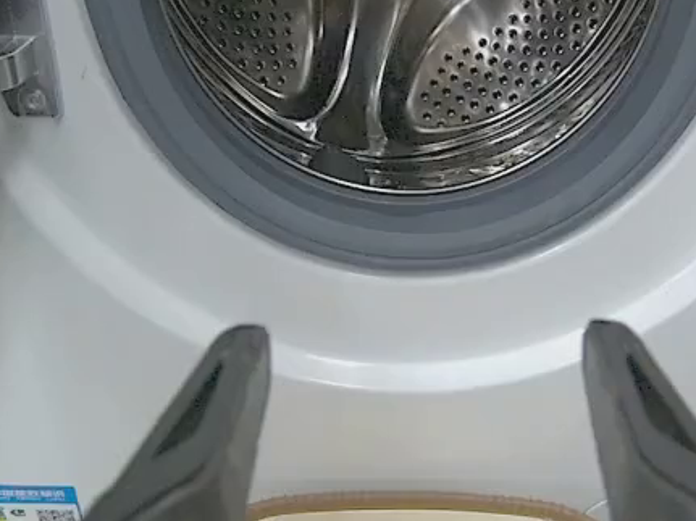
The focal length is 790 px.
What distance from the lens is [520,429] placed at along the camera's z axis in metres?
0.520

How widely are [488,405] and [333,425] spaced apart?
0.103 m

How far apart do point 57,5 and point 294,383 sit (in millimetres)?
251

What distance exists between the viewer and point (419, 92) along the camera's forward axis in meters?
0.810

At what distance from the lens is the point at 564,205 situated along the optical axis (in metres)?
0.458

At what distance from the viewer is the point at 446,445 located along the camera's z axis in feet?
1.739

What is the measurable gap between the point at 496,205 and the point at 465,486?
208 mm

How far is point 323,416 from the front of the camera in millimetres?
520

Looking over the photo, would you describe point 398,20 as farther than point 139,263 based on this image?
Yes

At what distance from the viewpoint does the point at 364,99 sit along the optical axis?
81.6 centimetres

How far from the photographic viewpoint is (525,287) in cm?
48.6

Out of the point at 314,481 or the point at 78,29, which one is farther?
the point at 314,481

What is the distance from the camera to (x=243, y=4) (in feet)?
2.546

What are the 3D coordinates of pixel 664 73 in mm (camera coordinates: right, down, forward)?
(172, -103, 421)

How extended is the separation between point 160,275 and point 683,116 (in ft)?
1.053

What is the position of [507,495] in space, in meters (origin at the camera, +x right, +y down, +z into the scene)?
(0.109, 0.165, 0.532)

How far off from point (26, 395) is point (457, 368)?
0.275 meters

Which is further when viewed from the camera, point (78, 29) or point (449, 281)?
point (449, 281)

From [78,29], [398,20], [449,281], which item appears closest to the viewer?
[78,29]

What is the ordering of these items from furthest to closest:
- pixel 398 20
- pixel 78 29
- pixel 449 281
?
pixel 398 20, pixel 449 281, pixel 78 29

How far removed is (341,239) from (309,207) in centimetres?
2.7

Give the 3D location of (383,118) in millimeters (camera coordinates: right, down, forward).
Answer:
(35, -145, 824)

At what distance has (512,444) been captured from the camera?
0.527 meters
